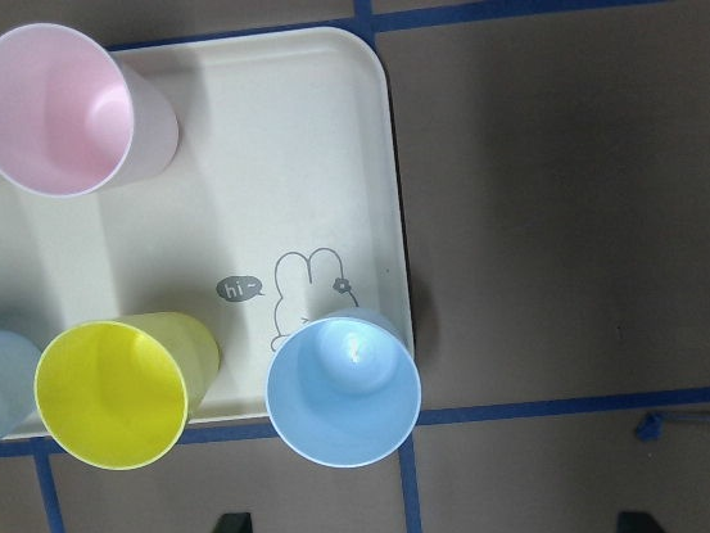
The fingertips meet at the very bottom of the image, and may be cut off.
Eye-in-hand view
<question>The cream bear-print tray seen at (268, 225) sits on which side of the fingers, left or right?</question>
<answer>That's left.</answer>
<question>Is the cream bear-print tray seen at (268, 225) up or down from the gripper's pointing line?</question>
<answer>Shift up.</answer>
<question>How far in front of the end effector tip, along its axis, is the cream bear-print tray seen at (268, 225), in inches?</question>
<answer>7.9 in ahead.</answer>
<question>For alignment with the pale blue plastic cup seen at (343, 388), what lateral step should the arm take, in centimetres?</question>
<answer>About 4.3 cm left, I think.</answer>
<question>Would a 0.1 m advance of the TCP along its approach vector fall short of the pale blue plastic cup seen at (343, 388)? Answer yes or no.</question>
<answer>yes</answer>
